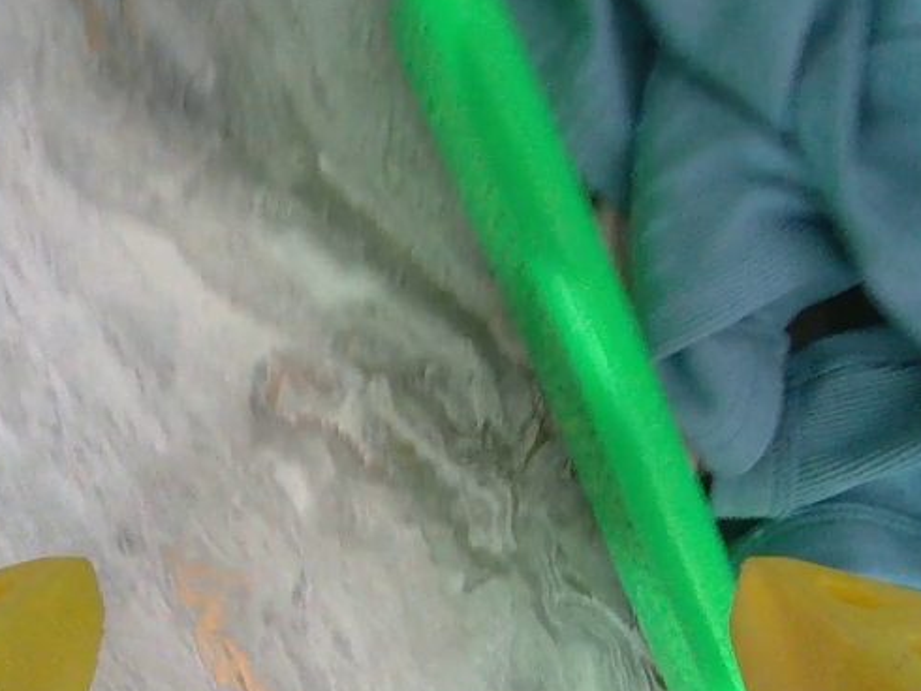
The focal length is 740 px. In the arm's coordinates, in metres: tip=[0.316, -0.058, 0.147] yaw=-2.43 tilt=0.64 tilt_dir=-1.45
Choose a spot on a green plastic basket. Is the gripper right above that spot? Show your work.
Green plastic basket: pixel (482, 96)
Going straight down, the gripper lands at: (242, 472)
Gap right in the picture: about 0.029 m
Gap up in the picture: about 0.083 m
Picture right, in the arm's axes = (cos(yaw), sin(yaw)) = (cos(-2.43), sin(-2.43)) = (-0.757, -0.653)
Picture up, in the arm's axes = (-sin(yaw), cos(yaw)) = (0.653, -0.757)
Move = gap right * picture right + gap up * picture up = 0.029 * (-0.757, -0.653) + 0.083 * (0.653, -0.757) = (0.032, -0.082) m
Target = tip + move = (0.316, -0.058) + (0.032, -0.082) = (0.348, -0.140) m
Length of the move = sqrt(0.032^2 + (-0.082)^2) = 0.088 m
Lined up (within 0.02 m)? 0.088 >= 0.02, so no
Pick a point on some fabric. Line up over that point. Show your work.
Fabric: pixel (769, 66)
Going straight down, the gripper lands at: (242, 472)
Gap right in the picture: about 0.115 m
Gap up in the picture: about 0.106 m
Picture right, in the arm's axes = (cos(yaw), sin(yaw)) = (cos(-2.43), sin(-2.43)) = (-0.757, -0.653)
Picture up, in the arm's axes = (-sin(yaw), cos(yaw)) = (0.653, -0.757)
Move = gap right * picture right + gap up * picture up = 0.115 * (-0.757, -0.653) + 0.106 * (0.653, -0.757) = (-0.018, -0.155) m
Target = tip + move = (0.316, -0.058) + (-0.018, -0.155) = (0.298, -0.213) m
Length of the move = sqrt((-0.018)^2 + (-0.155)^2) = 0.156 m
Lined up before moving (within 0.02 m)? 0.156 >= 0.02, so no
